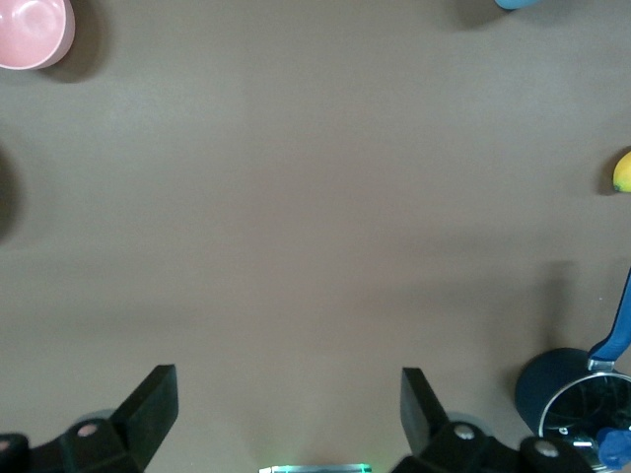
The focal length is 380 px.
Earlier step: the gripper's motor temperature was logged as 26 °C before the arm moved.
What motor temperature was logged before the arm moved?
The motor temperature was logged as 26 °C.
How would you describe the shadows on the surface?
Soft and blurry
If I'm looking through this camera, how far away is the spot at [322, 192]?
0.553 m.
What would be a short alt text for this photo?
Robot gripper over a mostly empty grey surface
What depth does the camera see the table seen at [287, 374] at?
0.620 m.
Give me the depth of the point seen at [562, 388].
0.534 m.
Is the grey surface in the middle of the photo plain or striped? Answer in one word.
Plain
